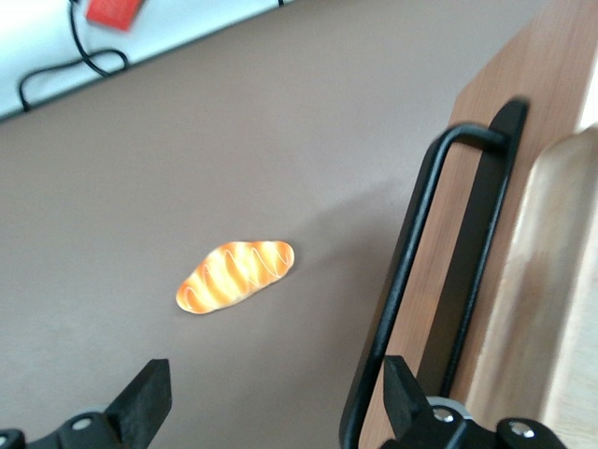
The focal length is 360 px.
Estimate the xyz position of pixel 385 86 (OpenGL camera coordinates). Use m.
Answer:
(0.101, 0.173, -0.436)

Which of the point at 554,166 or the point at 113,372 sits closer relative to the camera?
the point at 554,166

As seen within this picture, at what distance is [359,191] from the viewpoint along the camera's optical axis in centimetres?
42.1

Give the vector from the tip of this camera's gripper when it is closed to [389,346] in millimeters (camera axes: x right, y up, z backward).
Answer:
(64, -16, -49)

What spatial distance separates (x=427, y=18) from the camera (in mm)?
447

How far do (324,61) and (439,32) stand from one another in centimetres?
14.9

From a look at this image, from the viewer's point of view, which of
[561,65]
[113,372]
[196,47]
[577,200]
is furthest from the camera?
[196,47]

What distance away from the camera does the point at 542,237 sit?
5.72 inches

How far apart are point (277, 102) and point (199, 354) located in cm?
30.1

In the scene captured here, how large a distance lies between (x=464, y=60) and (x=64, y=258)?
52.4 centimetres

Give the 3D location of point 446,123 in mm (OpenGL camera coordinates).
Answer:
(174, 127, -434)

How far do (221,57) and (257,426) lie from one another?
1.391 feet

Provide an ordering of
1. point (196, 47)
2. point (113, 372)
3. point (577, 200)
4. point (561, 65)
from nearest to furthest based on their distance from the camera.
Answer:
point (577, 200), point (561, 65), point (113, 372), point (196, 47)

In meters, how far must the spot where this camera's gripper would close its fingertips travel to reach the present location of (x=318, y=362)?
0.256

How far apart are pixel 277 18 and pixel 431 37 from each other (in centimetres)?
19.1

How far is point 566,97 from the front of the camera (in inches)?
5.75

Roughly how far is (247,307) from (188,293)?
0.067 m

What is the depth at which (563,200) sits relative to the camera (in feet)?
0.465

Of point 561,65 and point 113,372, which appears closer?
point 561,65

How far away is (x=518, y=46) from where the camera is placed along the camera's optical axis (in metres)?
0.204

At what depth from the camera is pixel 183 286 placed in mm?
374

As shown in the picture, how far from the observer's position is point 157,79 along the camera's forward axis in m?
0.428

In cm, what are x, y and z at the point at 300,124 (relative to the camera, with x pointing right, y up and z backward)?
(-0.1, 12.3, -42.7)

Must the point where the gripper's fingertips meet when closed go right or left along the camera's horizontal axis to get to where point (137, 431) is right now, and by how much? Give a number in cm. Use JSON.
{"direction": "left", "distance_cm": 4.1}

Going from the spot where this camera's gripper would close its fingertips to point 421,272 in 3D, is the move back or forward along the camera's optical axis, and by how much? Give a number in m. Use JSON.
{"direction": "forward", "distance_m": 0.044}

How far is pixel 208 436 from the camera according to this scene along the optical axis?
387mm
